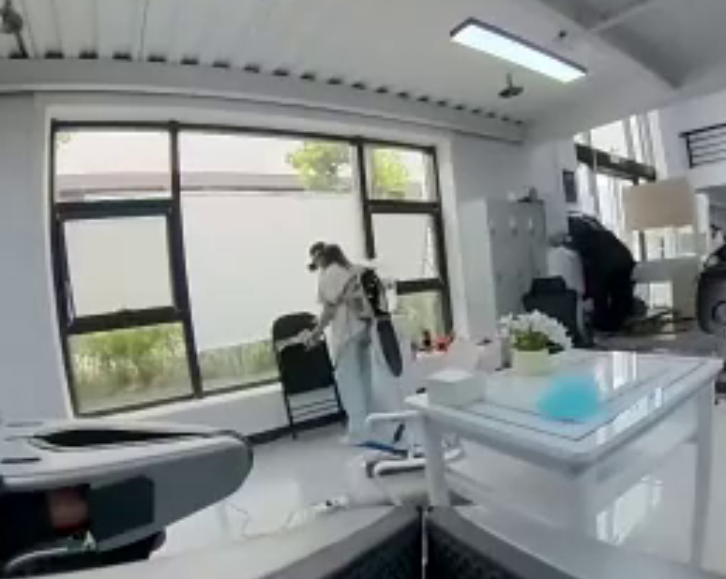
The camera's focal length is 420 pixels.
How far is the spot at pixel (x=378, y=240) from the spot at pixel (x=620, y=518) (feet)?
Answer: 10.7 ft.
How far does the spot at pixel (x=232, y=15) sit from the spot at pixel (x=612, y=285) (feet)?
Answer: 14.5 ft.
Does the spot at pixel (x=465, y=408) appear deeper in the image than the spot at pixel (x=440, y=234)? Reply YES or NO.
Answer: NO.
Distance of the spot at pixel (x=631, y=462) from the lens (feet)?
Answer: 3.0 ft.
Which is closest to the camera between the spot at pixel (x=232, y=15) and the spot at pixel (x=378, y=240)?
Answer: The spot at pixel (x=232, y=15).
What's the range from the camera to the spot at pixel (x=612, y=285) (feet)?
Answer: 14.0 ft.
Please tell me the depth of the spot at pixel (x=620, y=518) as seen from the camera. Give it in feet.
Answer: 4.9 ft.
